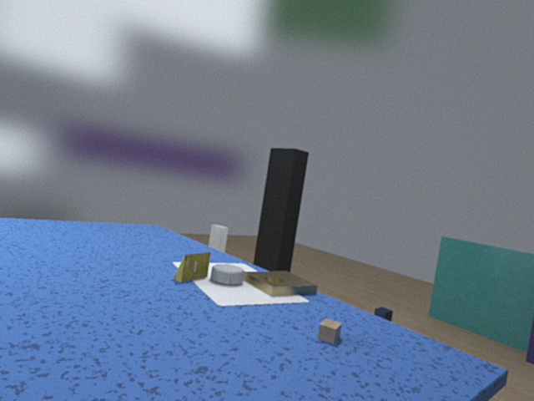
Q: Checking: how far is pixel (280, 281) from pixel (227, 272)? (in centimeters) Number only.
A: 15.0
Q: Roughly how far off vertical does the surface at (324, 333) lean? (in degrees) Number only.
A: 0
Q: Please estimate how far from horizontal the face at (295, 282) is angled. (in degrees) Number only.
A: 2
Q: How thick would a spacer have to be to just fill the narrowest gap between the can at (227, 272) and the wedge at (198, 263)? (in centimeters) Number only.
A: 1.1
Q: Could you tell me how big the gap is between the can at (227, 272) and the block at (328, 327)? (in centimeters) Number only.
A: 27.9
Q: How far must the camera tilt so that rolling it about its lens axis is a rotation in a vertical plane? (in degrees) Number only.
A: 2
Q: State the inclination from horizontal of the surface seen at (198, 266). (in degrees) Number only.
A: 90
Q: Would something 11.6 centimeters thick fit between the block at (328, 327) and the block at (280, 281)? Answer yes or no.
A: yes
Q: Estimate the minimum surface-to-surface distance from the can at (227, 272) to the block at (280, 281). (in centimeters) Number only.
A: 1.1
